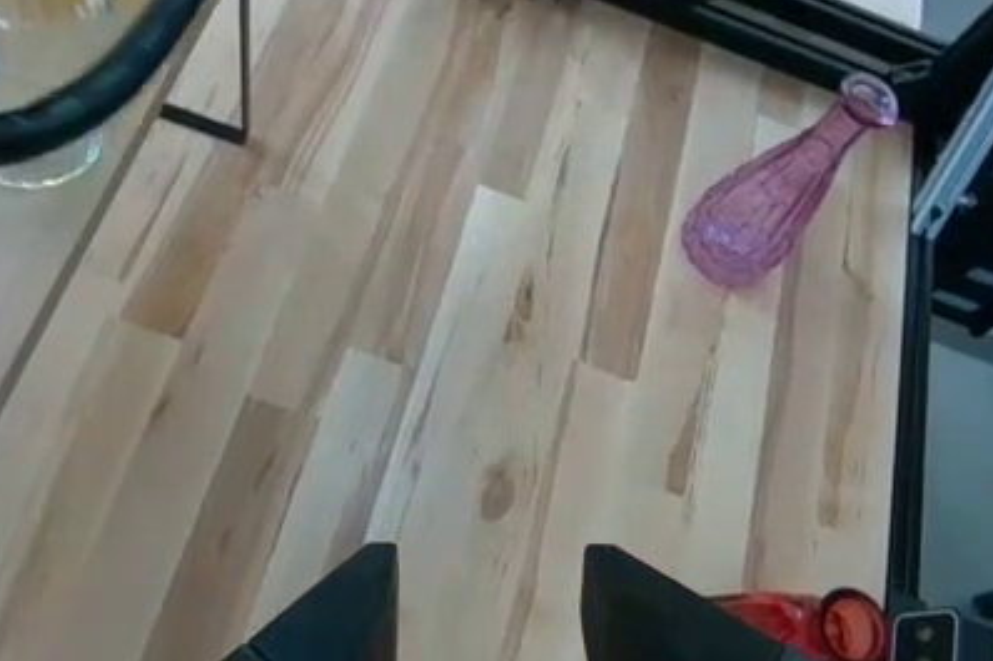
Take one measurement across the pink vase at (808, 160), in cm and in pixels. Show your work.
True size ≈ 14.9 cm
Opposite edges: (701, 268), (885, 85)
Size in pixels = √((885 − 701)² + (268 − 85)²) = 260 px
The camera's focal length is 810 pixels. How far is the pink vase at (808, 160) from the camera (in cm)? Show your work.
Depth = focal length × true size / size in pixels = 810 × 14.9 / 260 = 46.4 cm
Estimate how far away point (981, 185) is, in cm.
66.5
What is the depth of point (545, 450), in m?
0.479
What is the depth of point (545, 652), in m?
0.440
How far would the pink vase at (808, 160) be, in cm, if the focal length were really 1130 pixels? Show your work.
Depth = focal length × true size / size in pixels = 1130 × 14.9 / 260 = 64.8 cm
